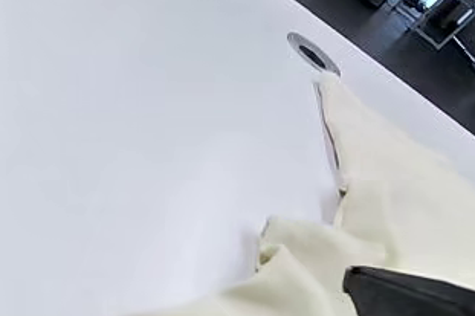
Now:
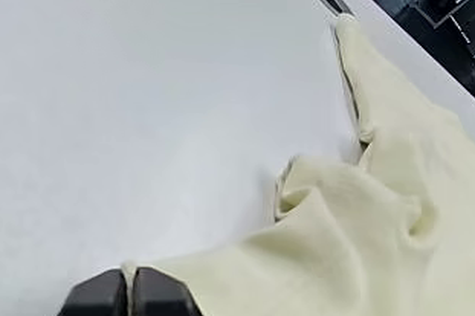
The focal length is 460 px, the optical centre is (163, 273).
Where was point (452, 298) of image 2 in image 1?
out of view
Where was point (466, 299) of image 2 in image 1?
out of view
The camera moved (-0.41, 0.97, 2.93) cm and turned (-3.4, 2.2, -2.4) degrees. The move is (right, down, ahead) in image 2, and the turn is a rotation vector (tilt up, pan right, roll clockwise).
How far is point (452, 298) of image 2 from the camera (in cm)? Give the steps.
Match in image 1: out of view, so can't triangulate
Depth ≈ 21.9 cm
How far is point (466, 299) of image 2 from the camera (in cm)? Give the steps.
Match in image 1: out of view, so can't triangulate
Depth ≈ 22.6 cm
